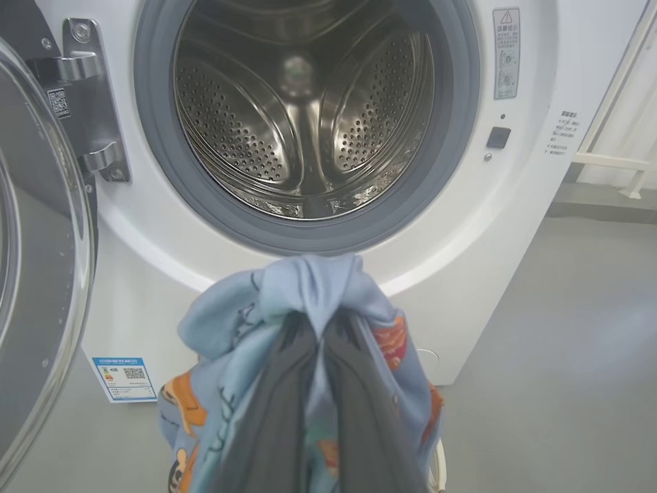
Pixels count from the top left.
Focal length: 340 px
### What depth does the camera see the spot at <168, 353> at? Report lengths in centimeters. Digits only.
45.5

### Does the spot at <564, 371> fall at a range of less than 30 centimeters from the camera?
no

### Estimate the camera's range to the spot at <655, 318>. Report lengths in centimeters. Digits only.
86.1

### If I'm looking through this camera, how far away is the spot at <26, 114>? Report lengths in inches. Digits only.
5.9

